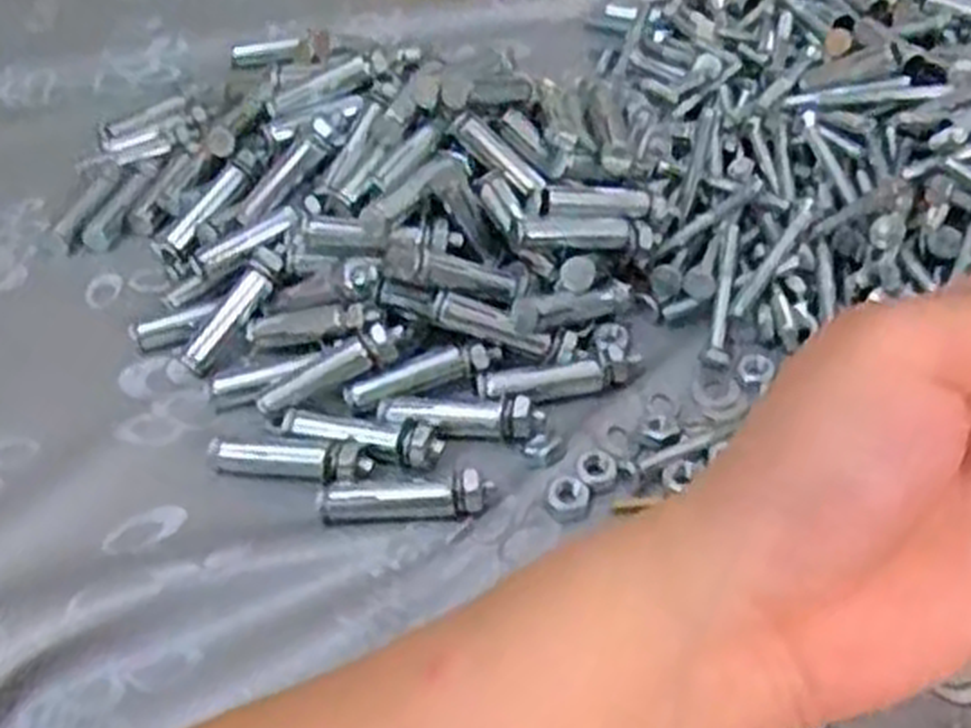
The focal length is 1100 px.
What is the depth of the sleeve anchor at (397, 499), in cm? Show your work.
Edges: (318, 511), (496, 489)
True size ≈ 5.5 cm
Size in pixels = √((496 − 318)² + (511 − 489)²) = 179 px
Distance from the camera = focal length × true size / size in pixels = 1100 × 5.5 / 179 = 33.8 cm
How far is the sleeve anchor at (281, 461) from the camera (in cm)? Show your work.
Edges: (207, 453), (373, 466)
True size ≈ 5.3 cm
Size in pixels = √((373 − 207)² + (466 − 453)²) = 167 px
Distance from the camera = focal length × true size / size in pixels = 1100 × 5.3 / 167 = 34.9 cm
